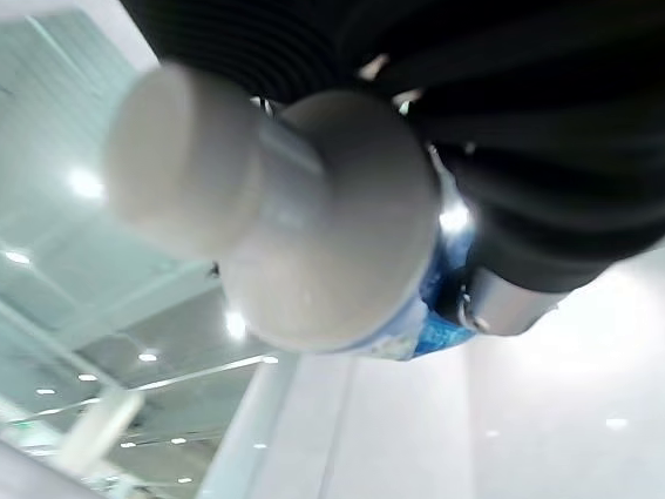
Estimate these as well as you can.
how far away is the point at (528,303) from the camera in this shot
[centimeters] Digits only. 7.7
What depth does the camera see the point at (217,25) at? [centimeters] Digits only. 5.5
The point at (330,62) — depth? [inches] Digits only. 2.5
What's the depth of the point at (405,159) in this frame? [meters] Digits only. 0.064
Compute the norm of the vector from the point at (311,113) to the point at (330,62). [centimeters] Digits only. 0.9
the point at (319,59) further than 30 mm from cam yep
